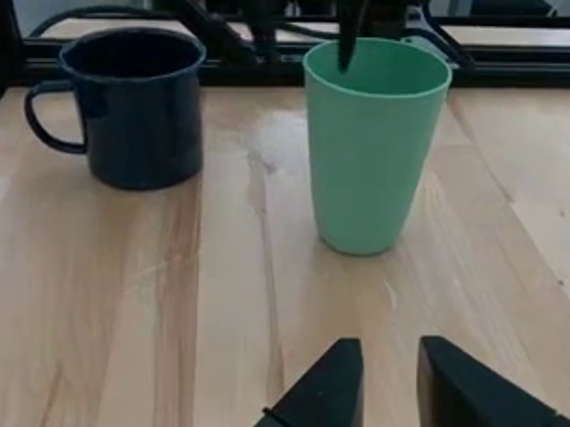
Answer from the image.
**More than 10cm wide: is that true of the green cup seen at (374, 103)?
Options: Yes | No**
No

